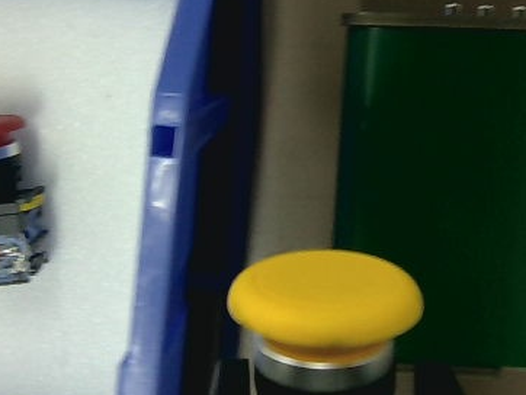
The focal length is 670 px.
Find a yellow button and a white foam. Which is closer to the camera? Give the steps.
Yellow button: at (320, 304), depth ~ 13.8 cm
White foam: at (0, 373), depth ~ 35.7 cm
Comparison: 13.8 < 35.7
Answer: yellow button
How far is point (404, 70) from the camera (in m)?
0.287
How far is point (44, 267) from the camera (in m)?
0.347
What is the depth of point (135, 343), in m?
0.238
